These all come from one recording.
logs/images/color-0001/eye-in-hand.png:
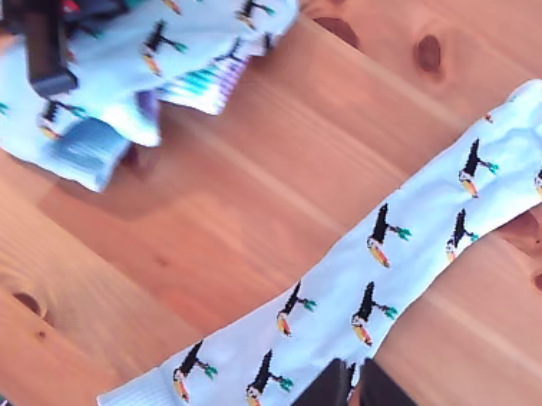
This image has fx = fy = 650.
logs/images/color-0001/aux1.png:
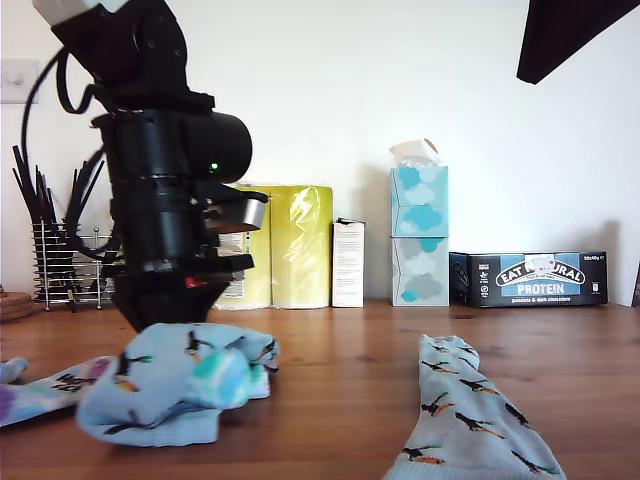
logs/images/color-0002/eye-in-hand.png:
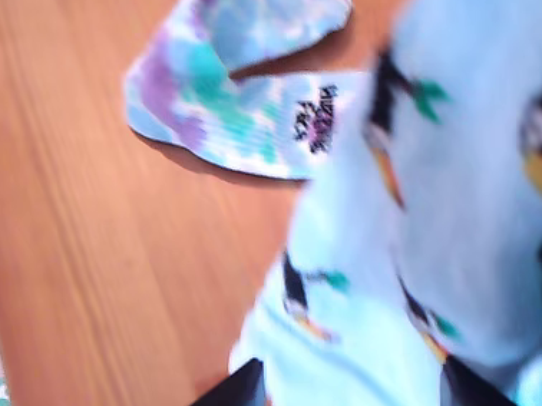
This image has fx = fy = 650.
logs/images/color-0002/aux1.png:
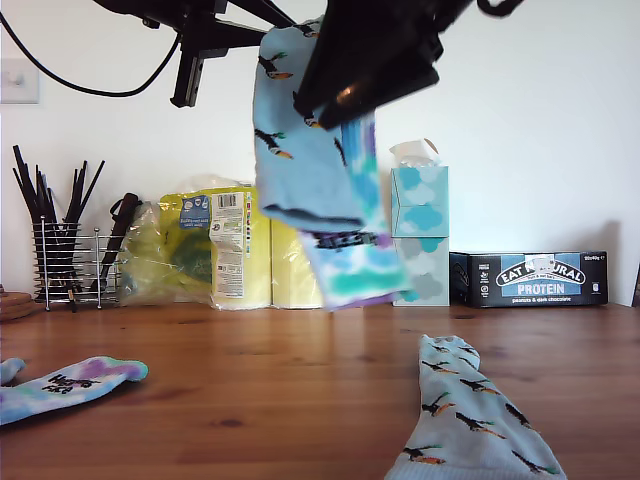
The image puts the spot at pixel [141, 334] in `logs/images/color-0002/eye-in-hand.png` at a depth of 346 mm.
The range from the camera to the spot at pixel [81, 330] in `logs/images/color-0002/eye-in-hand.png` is 351 mm.
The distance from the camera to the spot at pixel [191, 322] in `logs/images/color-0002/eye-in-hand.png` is 346 mm.
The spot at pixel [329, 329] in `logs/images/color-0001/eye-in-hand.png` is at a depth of 322 mm.
